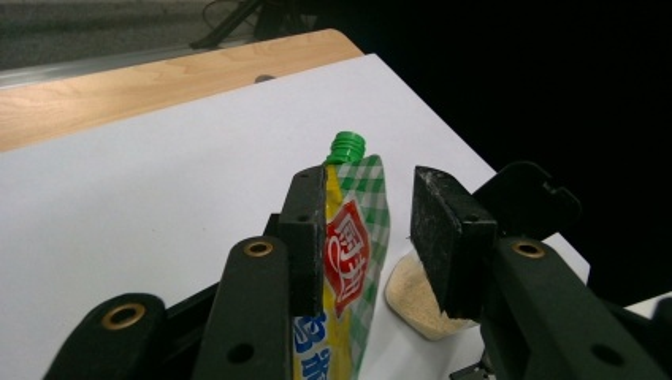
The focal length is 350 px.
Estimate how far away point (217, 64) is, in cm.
45.1
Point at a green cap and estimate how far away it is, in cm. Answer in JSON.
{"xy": [349, 146], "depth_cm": 16.1}
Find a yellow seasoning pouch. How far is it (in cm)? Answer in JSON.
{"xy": [332, 333], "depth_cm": 12.0}
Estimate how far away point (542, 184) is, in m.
0.289
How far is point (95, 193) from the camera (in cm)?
27.2
